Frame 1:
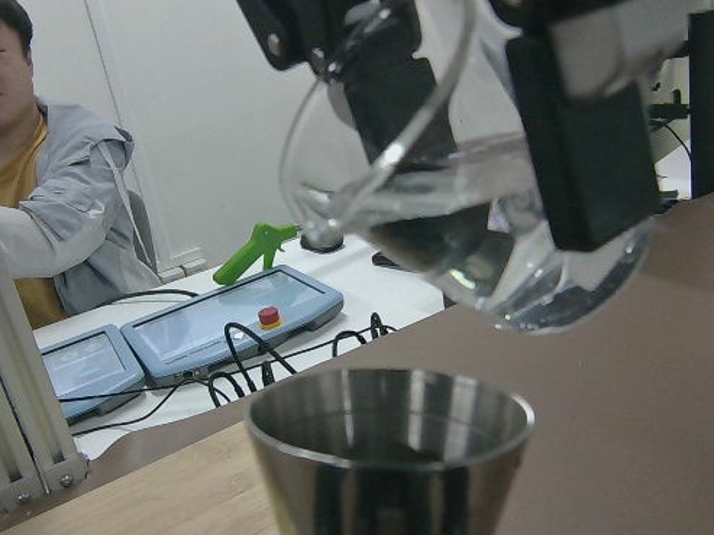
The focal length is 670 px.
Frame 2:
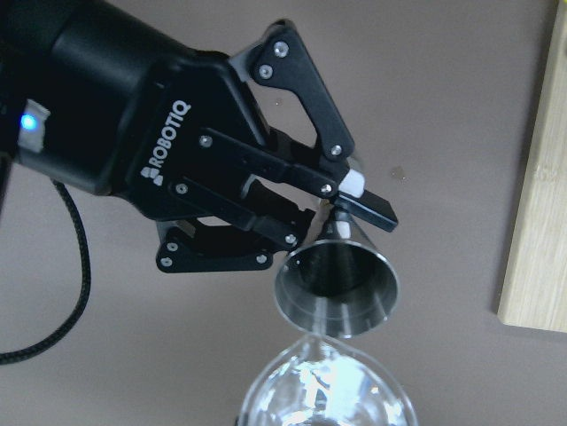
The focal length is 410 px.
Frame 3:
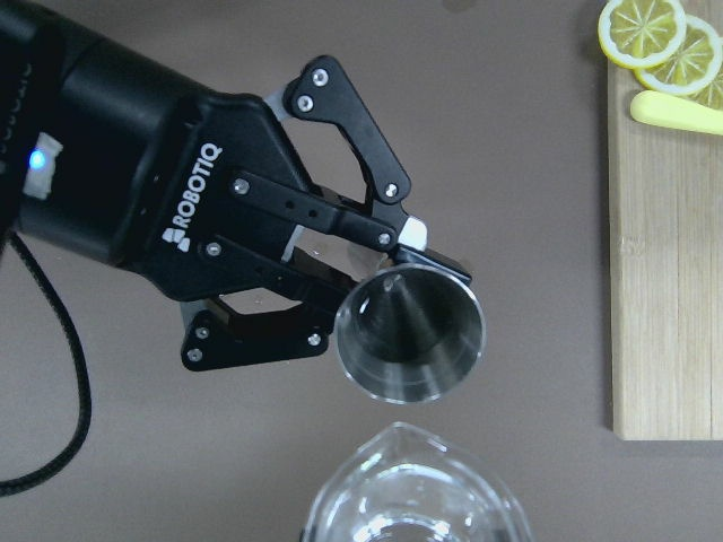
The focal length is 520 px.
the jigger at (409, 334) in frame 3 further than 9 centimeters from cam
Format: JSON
{"result": true}
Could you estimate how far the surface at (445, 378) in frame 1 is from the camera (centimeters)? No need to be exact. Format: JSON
{"result_cm": 25}
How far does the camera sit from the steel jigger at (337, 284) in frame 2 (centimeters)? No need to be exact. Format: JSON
{"result_cm": 18}
